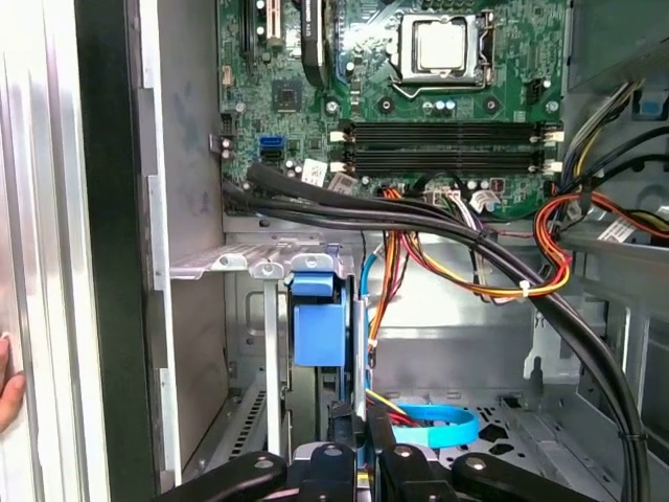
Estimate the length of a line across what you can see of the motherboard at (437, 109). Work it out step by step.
Actual size ≈ 24.5 cm
Edge pixels: (221, 109), (559, 109)
Size in pixels = 559 - 221 = 338 px
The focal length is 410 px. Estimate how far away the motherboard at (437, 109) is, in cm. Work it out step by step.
Depth = focal length · actual size / size in pixels = 410 · 24.5 / 338 = 29.7 cm
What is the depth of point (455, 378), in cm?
34.0
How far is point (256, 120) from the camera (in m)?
0.30
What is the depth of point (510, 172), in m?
0.30
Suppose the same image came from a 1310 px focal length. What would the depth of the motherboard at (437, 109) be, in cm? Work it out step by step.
Depth = focal length · actual size / size in pixels = 1310 · 24.5 / 338 = 95.0 cm
